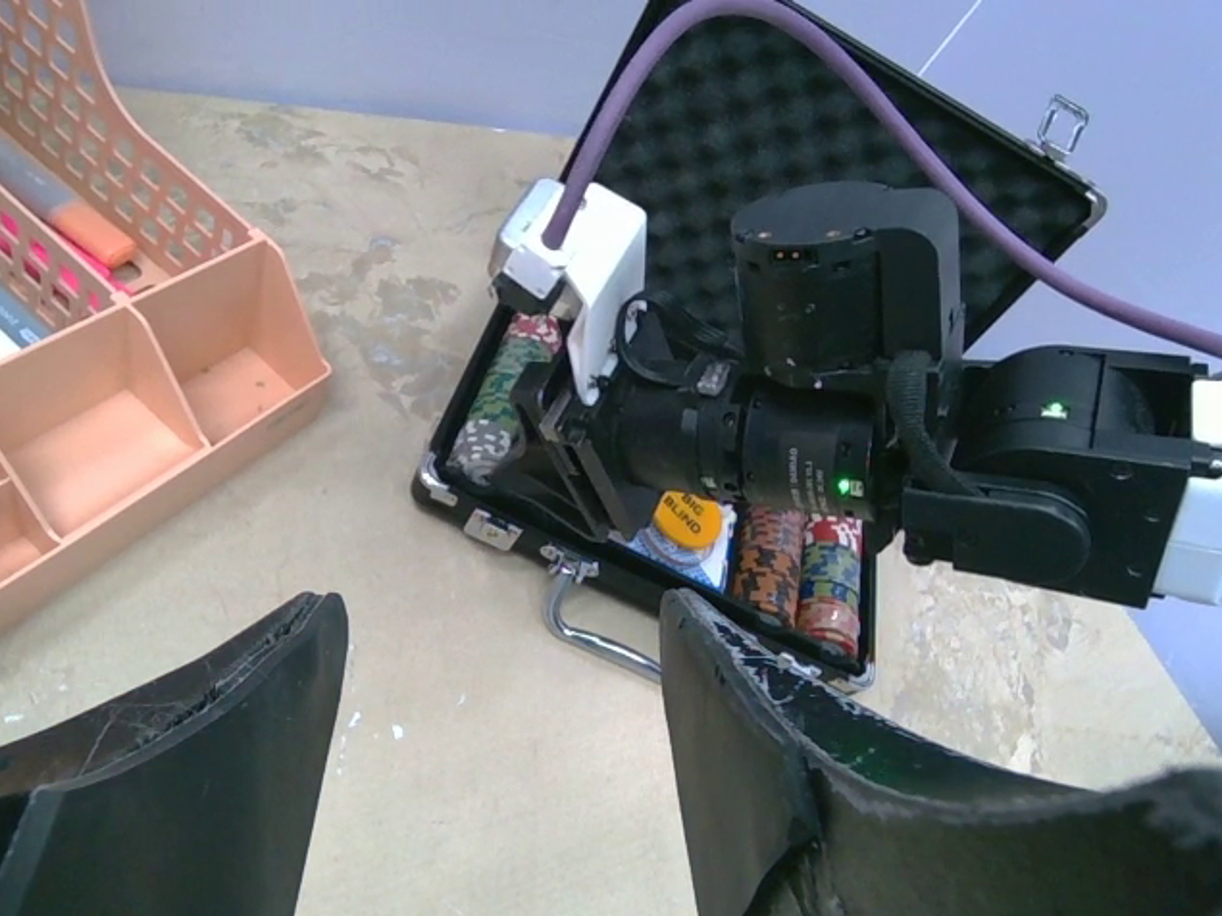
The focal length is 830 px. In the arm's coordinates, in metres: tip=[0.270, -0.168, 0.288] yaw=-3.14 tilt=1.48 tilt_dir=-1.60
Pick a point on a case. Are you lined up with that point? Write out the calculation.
Case: pixel (749, 126)
Where the gripper would land if it went straight down: (291, 882)
Error right in the image: about 0.176 m
Error up in the image: about 0.401 m
Image right, in the arm's axes = (cos(yaw), sin(yaw)) = (cos(-3.14), sin(-3.14)) = (-1.000, -0.002)
Image up, in the arm's axes = (-sin(yaw), cos(yaw)) = (0.002, -1.000)
Move = error right * image right + error up * image up = 0.176 * (-1.000, -0.002) + 0.401 * (0.002, -1.000) = (-0.175, -0.401) m
New position = tip + move = (0.270, -0.168) + (-0.175, -0.401) = (0.095, -0.569) m
Length of the move = sqrt((-0.175)^2 + (-0.401)^2) = 0.438 m
Lined up (within 0.02 m)? 0.438 >= 0.02, so no
